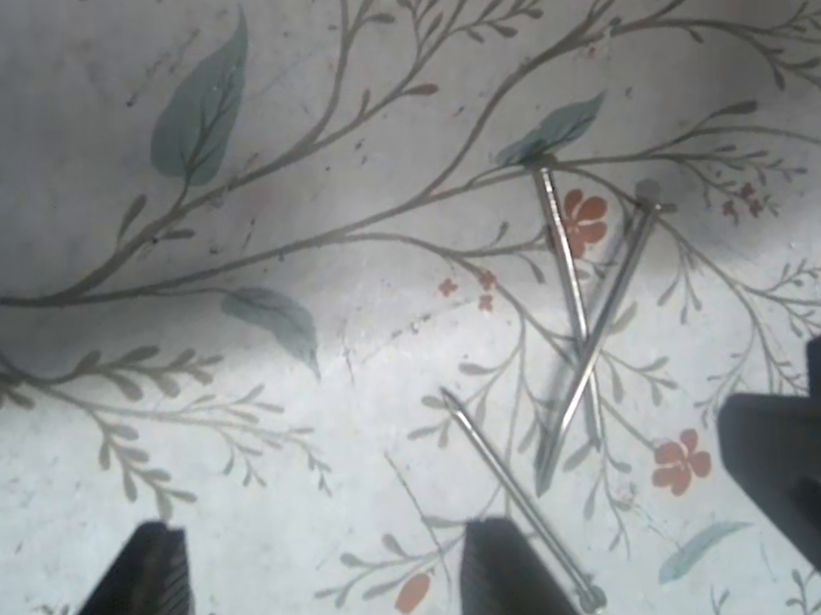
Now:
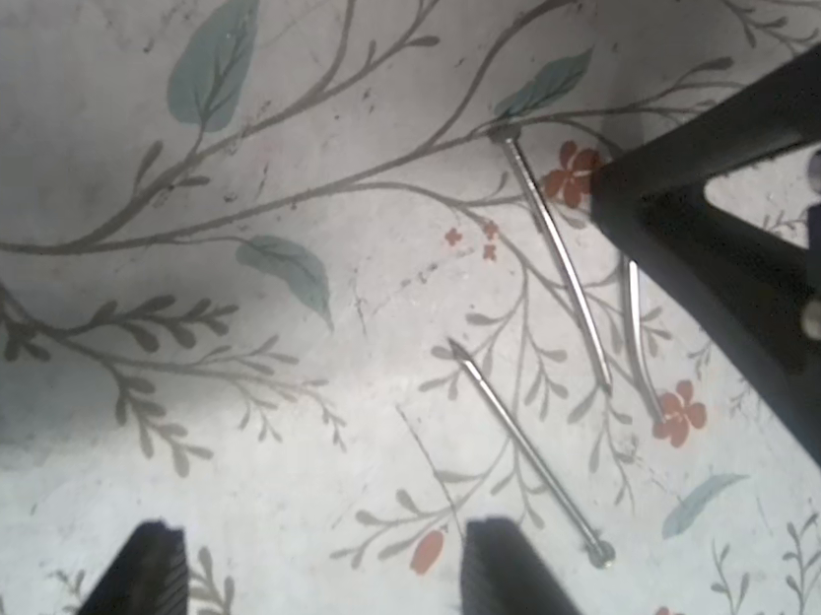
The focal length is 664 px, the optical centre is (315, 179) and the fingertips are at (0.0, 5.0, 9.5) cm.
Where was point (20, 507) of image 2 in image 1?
[5, 545]
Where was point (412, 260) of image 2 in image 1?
[404, 311]
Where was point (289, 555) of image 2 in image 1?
[272, 593]
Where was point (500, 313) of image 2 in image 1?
[495, 363]
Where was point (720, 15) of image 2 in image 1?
[747, 56]
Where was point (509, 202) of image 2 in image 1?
[508, 252]
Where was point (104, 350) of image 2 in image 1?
[88, 398]
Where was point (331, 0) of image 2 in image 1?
[324, 49]
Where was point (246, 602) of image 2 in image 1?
out of view
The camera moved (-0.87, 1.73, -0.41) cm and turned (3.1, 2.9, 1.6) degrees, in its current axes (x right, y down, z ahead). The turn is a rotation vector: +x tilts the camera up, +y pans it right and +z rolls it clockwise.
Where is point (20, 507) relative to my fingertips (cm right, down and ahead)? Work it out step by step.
Match in image 1: (5, 545)
Lens distortion: small
Corrected for the turn = (5, 545) rotated by (-3.1, -2.9, -1.6) degrees = (-37, 613)
Shift in y = 613 − 507 = 106 px
Pixels from centre = 613 − 179 = 434 px
Depth = (focal length × move down − pixels from centre × move ahead) / shift = (664 × 1.73 − 434 × (-0.41)) / 106 = (1148.72 − (-177.94)) / 106 = 1326.66 / 106 = 12.5 cm
Right of the camera ≈ -5.6 cm
Down from the camera ≈ 5.8 cm
Offset = (right, down, depth) − fingertips = (-5.6, 5.8, 12.5) − (0.0, 5.0, 9.5) = (-5.6, 0.8, 3.0) cm
Between the fingers? no
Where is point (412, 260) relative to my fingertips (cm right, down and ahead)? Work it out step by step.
Match in image 1: (404, 311)
Lens distortion: small
Corrected for the turn = (404, 311) rotated by (-3.1, -2.9, -1.6) degrees = (375, 346)
Shift in y = 346 − 260 = 86 px
Pixels from centre = 346 − 179 = 167 px
Depth = (focal length × move down − pixels from centre × move ahead) / shift = (664 × 1.73 − 167 × (-0.41)) / 86 = (1148.72 − (-68.47)) / 86 = 1217.19 / 86 = 14.2 cm
Right of the camera = (x − centre x) × depth / focal length = (412 − 315) × 14.2 / 664 = 2.1 cm
Down from the camera = (y − centre y) × depth / focal length = (260 − 179) × 14.2 / 664 = 1.7 cm
Offset = (right, down, depth) − fingertips = (2.1, 1.7, 14.2) − (0.0, 5.0, 9.5) = (2.1, -3.3, 4.7) cm
Between the fingers? no
